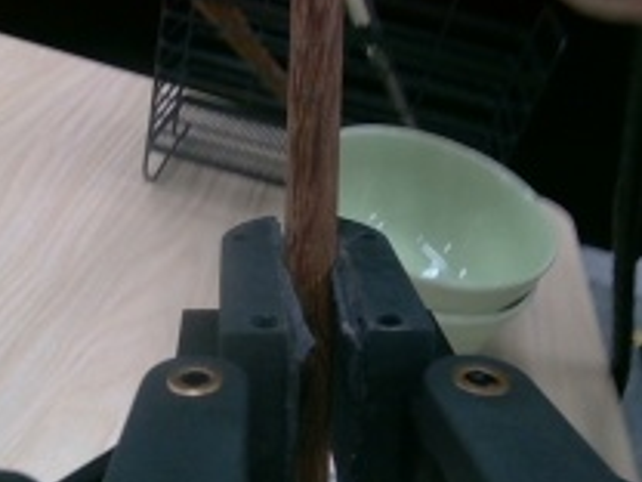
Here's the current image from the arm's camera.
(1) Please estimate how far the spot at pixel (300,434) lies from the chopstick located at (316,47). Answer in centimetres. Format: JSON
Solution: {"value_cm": 5.3}
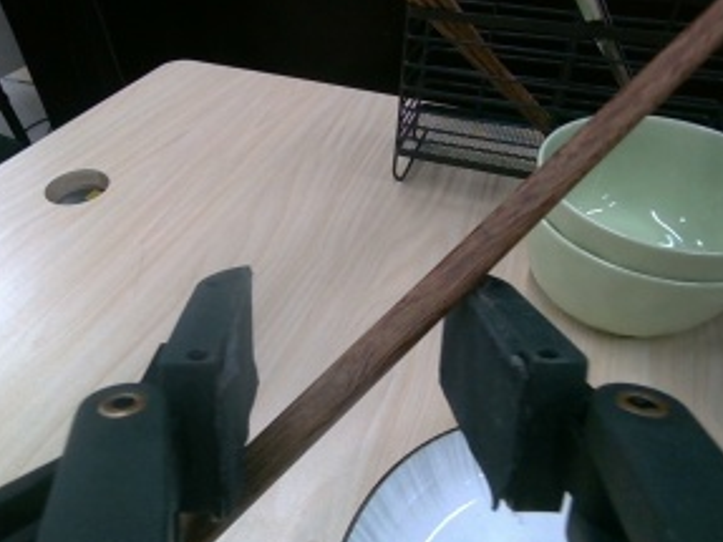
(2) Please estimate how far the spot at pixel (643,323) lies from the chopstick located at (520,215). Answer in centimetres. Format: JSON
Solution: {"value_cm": 23.7}
